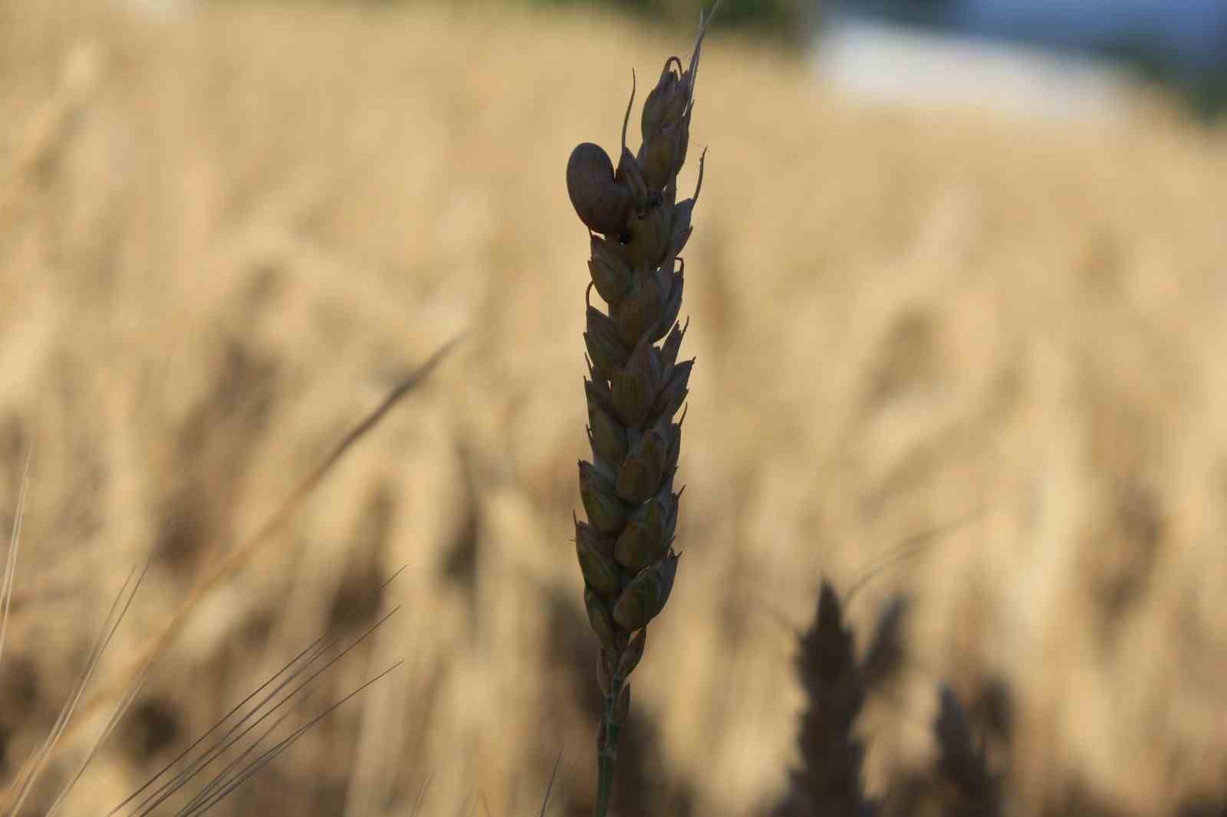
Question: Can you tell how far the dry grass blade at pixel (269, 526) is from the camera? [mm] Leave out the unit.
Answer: 309

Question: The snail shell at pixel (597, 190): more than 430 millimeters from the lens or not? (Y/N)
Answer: N.

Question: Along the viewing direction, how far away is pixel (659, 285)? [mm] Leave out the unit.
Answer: 223

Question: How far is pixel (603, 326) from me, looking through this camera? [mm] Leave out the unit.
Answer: 228

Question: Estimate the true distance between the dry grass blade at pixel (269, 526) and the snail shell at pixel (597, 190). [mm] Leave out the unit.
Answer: 118

